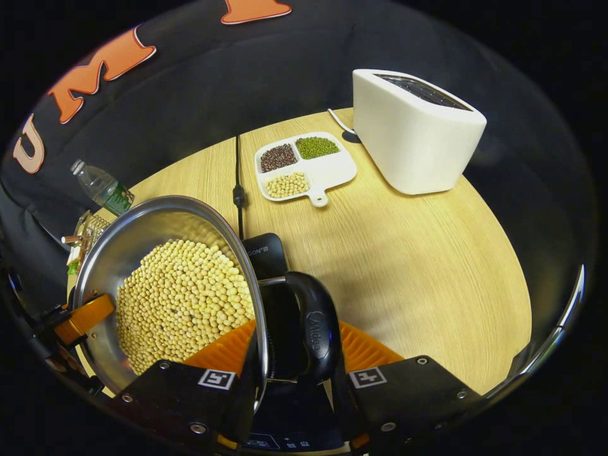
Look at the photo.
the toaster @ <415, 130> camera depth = 16.2 cm.
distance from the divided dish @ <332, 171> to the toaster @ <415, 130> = 14.2 cm.
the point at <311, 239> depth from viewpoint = 25.0 cm.
